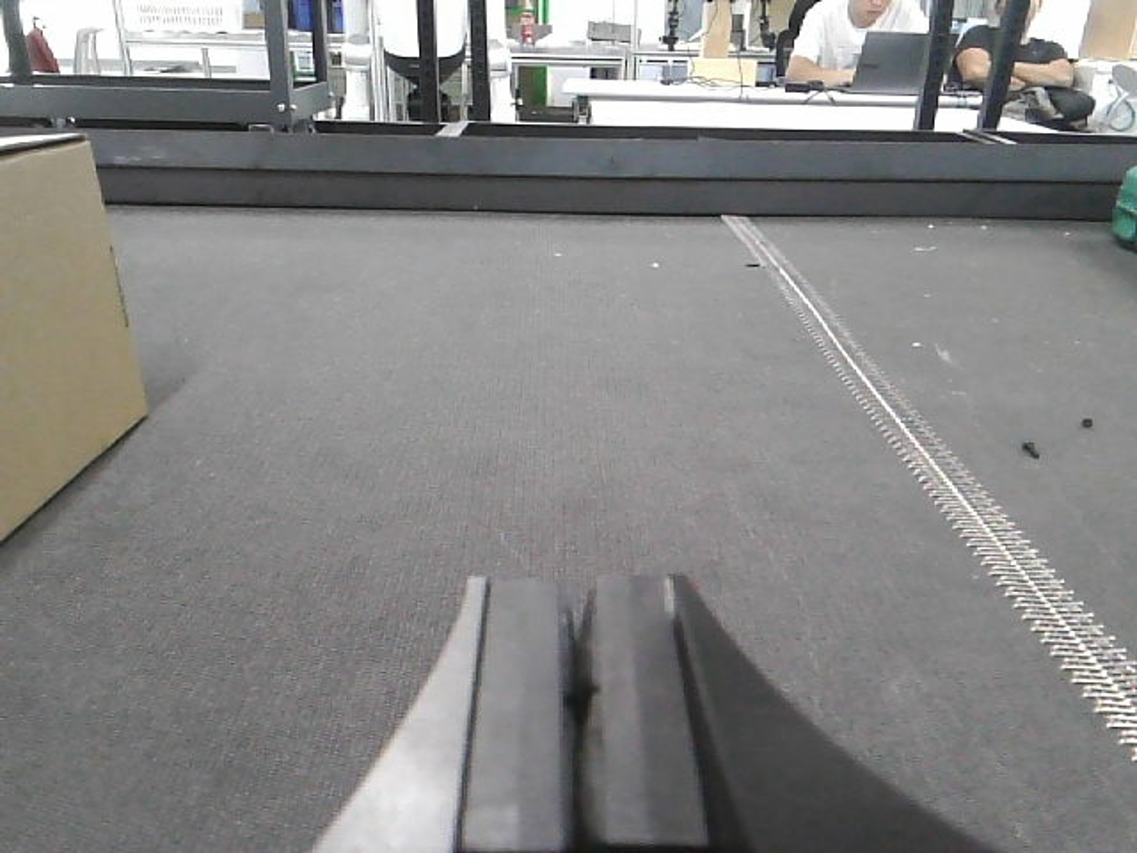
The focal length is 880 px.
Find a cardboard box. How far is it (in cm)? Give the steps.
Pixel: (54, 318)
Opposite edges: (74, 135), (74, 477)
Size in pixels = 477 - 135 = 342 px
True size: about 16.4 cm
Distance = focal length * true size / size in pixels = 880 * 16.4 / 342 = 42.2 cm
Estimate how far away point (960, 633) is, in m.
0.331
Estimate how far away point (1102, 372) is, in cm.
57.1
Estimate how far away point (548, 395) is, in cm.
53.7
